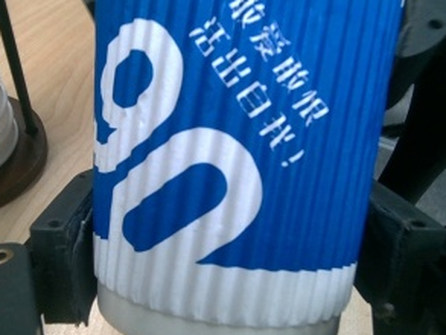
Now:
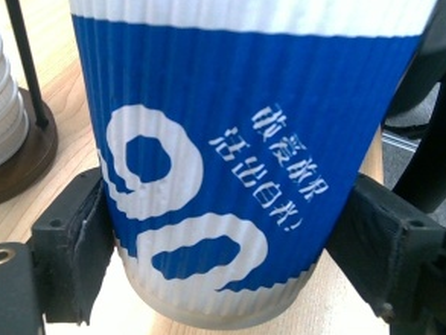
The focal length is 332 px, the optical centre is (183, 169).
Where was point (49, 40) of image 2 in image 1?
[35, 48]
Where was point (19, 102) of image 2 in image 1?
[8, 111]
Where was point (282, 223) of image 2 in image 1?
moved
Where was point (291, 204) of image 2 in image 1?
moved
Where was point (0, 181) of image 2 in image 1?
out of view
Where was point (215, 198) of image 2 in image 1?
moved
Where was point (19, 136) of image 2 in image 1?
[9, 144]
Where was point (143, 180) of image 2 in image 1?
moved
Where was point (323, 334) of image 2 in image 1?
hidden
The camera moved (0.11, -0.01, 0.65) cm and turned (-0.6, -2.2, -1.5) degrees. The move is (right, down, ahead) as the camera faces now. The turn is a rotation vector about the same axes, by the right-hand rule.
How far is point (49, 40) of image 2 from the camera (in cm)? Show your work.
In image 1: (35, 48)
Lens distortion: small
With the camera's turn undone = (35, 48) rotated by (0.6, 2.2, 1.5) degrees = (53, 42)
Parallax in x = 53 − 49 = 4 px, too small to triangulate
Depth ≈ 30.7 cm
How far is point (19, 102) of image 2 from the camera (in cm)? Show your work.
In image 1: (8, 111)
Lens distortion: small
With the camera's turn undone = (8, 111) rotated by (0.6, 2.2, 1.5) degrees = (25, 104)
Parallax in x = 25 − 19 = 6 px, too small to triangulate
Depth ≈ 20.3 cm
